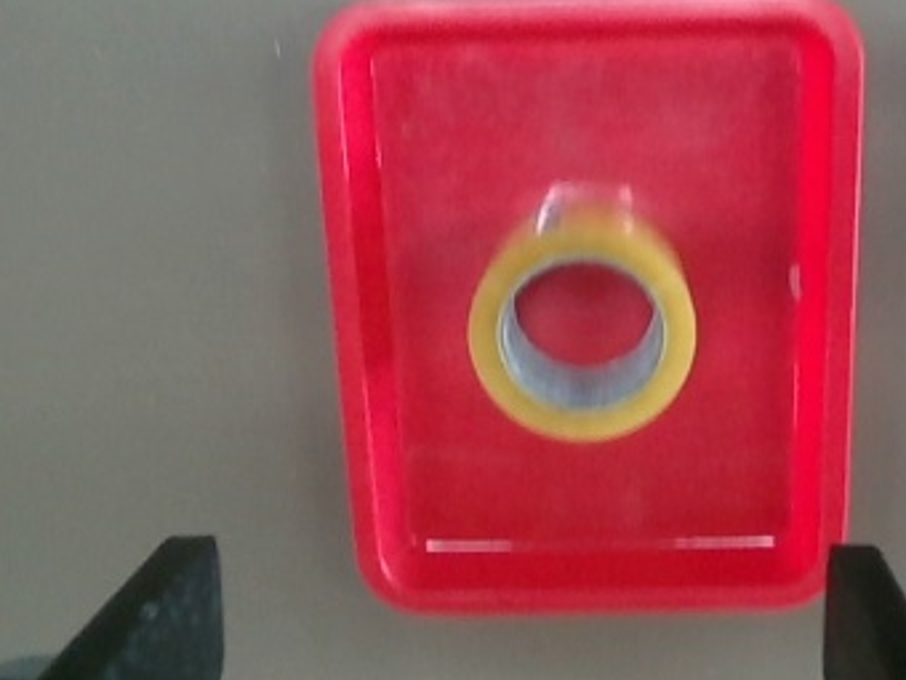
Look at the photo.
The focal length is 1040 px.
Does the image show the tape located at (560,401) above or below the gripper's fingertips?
above
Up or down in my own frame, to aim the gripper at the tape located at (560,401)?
down
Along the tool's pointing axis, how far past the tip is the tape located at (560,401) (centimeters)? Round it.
35 cm
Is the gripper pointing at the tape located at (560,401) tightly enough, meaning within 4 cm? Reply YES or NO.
NO
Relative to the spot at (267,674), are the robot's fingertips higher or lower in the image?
higher
